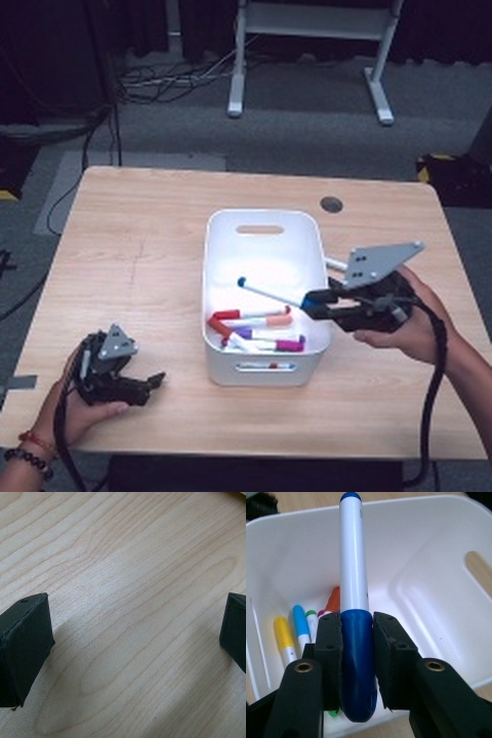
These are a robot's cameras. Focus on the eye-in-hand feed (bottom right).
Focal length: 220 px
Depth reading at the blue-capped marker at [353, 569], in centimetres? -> 12 centimetres.
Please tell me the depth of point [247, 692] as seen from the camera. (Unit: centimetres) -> 24 centimetres.
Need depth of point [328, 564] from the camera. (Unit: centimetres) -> 26 centimetres.
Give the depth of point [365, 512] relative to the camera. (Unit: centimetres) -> 22 centimetres.
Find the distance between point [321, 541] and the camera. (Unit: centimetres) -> 23 centimetres.
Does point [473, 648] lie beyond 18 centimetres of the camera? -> Yep.
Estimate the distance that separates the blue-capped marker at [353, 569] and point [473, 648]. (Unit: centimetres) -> 24 centimetres.
